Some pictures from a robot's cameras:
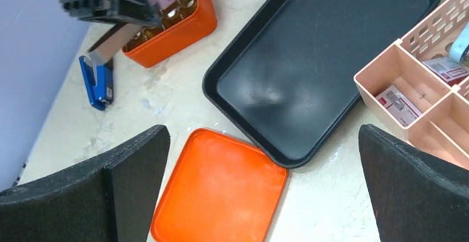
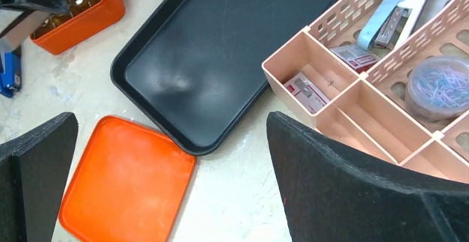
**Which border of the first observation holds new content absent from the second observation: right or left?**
Left

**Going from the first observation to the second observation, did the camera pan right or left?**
Right

